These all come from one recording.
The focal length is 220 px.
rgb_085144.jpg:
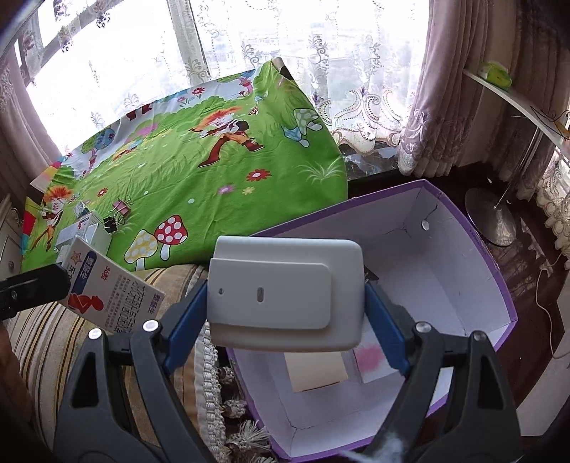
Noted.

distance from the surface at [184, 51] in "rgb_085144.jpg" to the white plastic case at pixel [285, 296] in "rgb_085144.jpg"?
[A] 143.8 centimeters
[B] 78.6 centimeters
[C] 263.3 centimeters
B
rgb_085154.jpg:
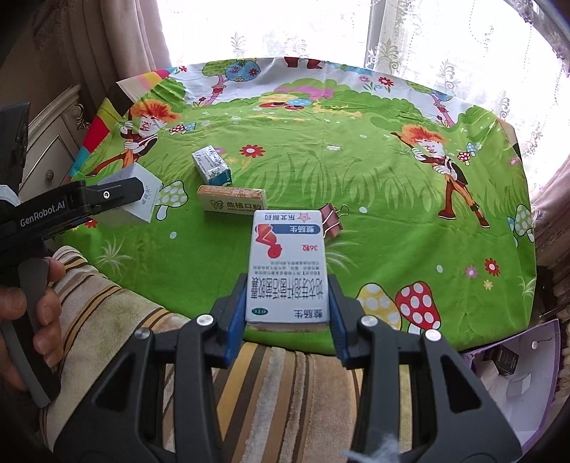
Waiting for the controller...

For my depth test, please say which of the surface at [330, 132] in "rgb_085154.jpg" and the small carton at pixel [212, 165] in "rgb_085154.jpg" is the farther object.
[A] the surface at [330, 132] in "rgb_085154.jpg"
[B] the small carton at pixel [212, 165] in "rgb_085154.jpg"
A
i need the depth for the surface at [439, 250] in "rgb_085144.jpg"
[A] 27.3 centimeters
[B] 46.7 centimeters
A
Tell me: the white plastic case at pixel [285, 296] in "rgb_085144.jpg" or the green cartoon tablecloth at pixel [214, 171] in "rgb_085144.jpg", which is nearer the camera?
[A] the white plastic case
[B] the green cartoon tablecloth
A
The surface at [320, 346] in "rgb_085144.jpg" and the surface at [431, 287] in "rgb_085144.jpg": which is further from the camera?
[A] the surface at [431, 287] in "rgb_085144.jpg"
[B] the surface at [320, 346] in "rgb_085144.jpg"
A
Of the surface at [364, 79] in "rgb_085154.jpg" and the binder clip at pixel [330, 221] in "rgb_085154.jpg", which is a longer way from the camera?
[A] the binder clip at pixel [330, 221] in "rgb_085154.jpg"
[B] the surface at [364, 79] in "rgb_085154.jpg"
B
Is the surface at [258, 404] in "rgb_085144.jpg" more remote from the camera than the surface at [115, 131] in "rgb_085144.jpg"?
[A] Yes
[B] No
B
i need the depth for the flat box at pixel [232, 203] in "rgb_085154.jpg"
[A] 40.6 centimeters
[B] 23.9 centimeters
B
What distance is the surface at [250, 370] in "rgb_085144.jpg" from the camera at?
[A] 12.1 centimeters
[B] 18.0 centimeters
B
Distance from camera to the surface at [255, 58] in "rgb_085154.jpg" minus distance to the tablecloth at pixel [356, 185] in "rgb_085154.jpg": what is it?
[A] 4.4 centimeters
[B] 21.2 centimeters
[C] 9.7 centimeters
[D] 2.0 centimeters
B
